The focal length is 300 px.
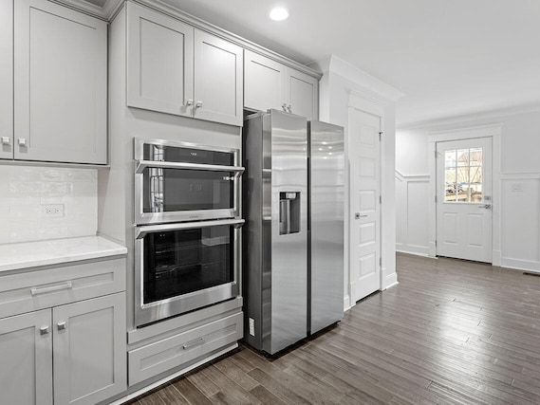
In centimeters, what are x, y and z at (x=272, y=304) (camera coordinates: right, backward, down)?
(2, -236, 80)

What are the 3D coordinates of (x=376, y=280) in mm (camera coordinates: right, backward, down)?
(1369, -3970, 1008)

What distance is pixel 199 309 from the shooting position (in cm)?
220

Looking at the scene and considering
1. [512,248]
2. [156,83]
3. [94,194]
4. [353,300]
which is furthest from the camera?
[512,248]

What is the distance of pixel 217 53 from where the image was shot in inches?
89.5

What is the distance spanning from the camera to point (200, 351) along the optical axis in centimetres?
219

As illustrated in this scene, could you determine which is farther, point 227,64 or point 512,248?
point 512,248

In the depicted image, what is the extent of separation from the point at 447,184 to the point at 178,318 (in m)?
5.74

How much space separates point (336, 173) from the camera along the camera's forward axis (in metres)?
2.93

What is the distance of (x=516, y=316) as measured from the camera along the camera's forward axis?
329cm

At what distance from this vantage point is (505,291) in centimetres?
408

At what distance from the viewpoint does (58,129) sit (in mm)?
1875

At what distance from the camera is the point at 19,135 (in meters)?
1.74

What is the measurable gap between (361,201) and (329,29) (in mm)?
1884

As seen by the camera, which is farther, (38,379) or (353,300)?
(353,300)

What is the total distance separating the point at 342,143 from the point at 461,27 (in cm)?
131

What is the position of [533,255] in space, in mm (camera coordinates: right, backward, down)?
(4274, -5094, 864)

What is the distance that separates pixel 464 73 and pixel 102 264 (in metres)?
4.18

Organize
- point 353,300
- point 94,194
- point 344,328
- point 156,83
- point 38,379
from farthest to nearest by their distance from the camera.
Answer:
point 353,300
point 344,328
point 94,194
point 156,83
point 38,379

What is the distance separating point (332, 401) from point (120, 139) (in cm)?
214

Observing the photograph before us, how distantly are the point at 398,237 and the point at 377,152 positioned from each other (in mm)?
3368

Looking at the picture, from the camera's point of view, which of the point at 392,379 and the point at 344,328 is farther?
the point at 344,328

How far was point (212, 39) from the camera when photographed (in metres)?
2.24
